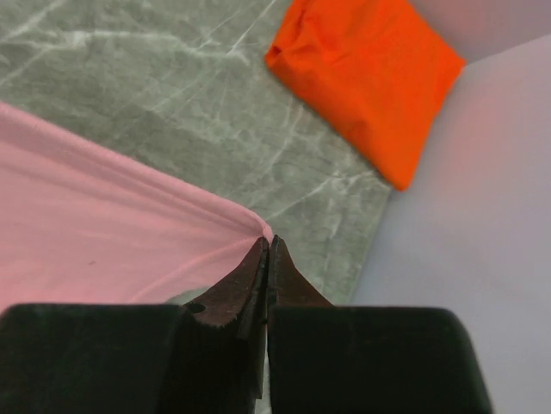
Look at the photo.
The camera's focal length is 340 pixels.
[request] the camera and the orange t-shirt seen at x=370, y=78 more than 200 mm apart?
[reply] yes
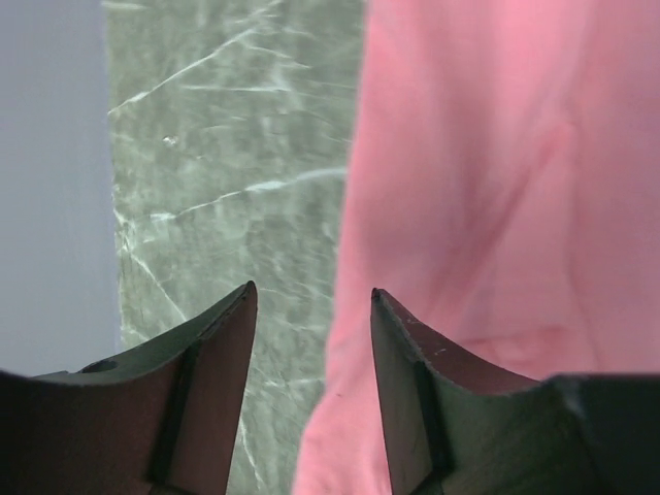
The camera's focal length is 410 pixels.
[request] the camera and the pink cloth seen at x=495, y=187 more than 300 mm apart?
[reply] no
